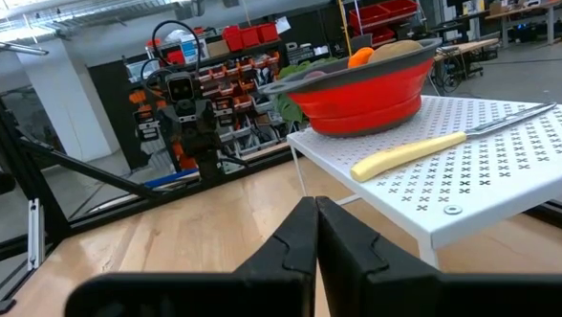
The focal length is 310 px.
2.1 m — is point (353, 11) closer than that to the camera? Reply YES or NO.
NO
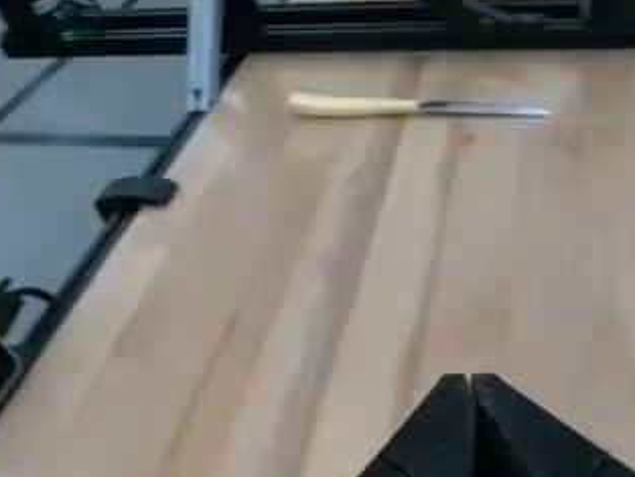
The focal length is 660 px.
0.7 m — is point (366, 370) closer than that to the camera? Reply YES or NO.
YES
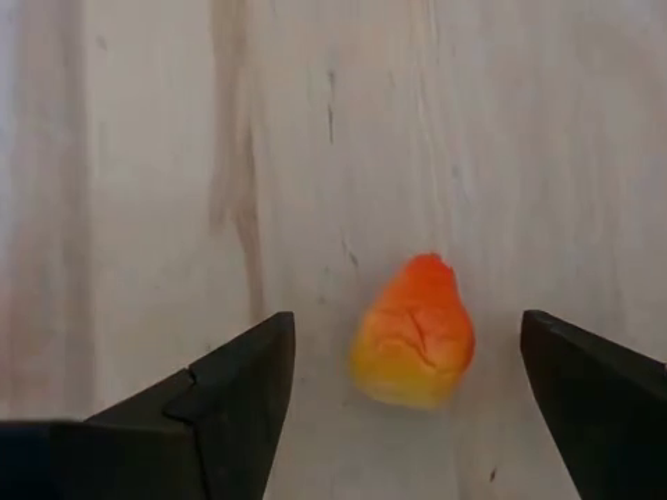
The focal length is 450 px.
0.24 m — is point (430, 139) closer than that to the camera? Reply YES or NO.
YES
